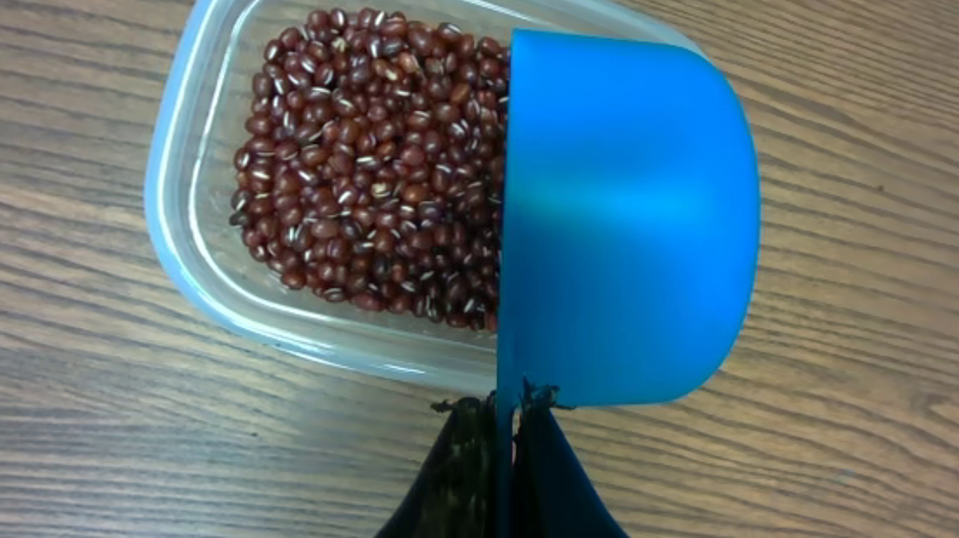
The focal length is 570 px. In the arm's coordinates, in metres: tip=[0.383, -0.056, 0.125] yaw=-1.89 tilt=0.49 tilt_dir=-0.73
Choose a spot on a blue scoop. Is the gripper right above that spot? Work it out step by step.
Blue scoop: at (631, 228)
Going straight down, the gripper lands at: (468, 350)
Offset right in the image ≈ 0.024 m
Offset up in the image ≈ 0.034 m
Image right, in the arm's axes = (cos(yaw), sin(yaw)) = (cos(-1.89), sin(-1.89)) = (-0.314, -0.949)
Image up, in the arm's axes = (-sin(yaw), cos(yaw)) = (0.949, -0.314)
Move = offset right × image right + offset up × image up = 0.024 × (-0.314, -0.949) + 0.034 × (0.949, -0.314) = (0.025, -0.033) m
New position = tip + move = (0.383, -0.056) + (0.025, -0.033) = (0.408, -0.089) m
Length of the move = √(0.025² + (-0.033)²) = 0.041 m
Lined up (within 0.02 m)? 0.041 ≥ 0.02, so no
